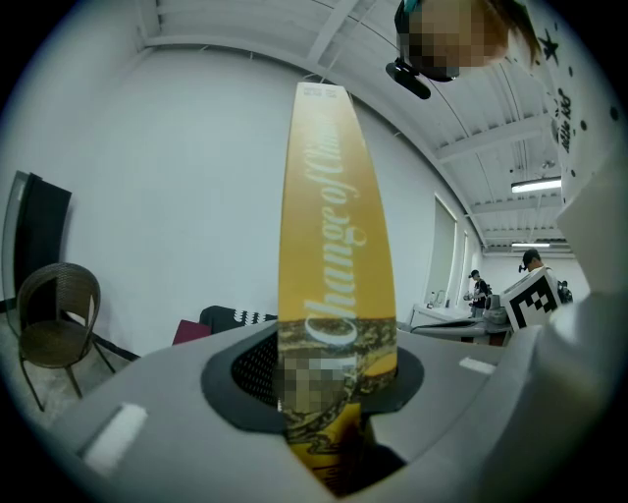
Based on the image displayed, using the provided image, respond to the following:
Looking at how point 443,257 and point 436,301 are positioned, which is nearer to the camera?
point 436,301

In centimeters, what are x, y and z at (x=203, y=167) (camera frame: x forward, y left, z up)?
(68.5, 64.4, 48.4)

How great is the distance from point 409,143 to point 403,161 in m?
0.426

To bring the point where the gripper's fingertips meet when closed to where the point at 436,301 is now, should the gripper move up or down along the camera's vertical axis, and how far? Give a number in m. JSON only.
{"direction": "down", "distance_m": 0.616}

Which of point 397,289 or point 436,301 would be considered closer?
point 397,289

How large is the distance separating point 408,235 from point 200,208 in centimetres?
174.6

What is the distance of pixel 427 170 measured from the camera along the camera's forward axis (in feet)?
5.266

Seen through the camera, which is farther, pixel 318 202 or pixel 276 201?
pixel 276 201

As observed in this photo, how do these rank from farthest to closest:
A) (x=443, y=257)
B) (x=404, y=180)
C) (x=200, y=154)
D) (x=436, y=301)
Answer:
(x=443, y=257), (x=436, y=301), (x=404, y=180), (x=200, y=154)

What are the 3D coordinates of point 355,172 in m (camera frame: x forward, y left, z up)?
(0.079, -0.025, 0.045)

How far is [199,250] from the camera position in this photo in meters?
0.697

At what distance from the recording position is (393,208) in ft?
4.198

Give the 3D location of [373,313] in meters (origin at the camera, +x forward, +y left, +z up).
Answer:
(0.060, -0.027, -0.028)

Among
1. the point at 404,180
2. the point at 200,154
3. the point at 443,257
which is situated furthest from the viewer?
the point at 443,257

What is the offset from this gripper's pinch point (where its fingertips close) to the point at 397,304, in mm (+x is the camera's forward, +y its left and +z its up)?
(1211, -837, -490)

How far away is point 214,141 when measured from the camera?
0.697 meters

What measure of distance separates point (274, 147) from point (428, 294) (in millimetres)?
2466

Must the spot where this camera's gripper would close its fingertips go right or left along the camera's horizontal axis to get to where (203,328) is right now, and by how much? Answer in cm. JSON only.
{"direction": "left", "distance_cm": 54.6}

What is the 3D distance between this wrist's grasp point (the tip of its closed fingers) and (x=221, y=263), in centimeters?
82.2

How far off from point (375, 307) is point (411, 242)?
65.76 inches

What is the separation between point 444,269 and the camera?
2161 millimetres

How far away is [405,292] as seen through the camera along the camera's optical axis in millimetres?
1367

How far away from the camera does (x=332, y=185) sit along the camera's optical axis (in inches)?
3.00

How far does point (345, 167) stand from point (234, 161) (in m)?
0.972

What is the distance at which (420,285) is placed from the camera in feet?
4.872

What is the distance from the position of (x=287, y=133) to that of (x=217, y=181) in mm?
586

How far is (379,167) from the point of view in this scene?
1.211 metres
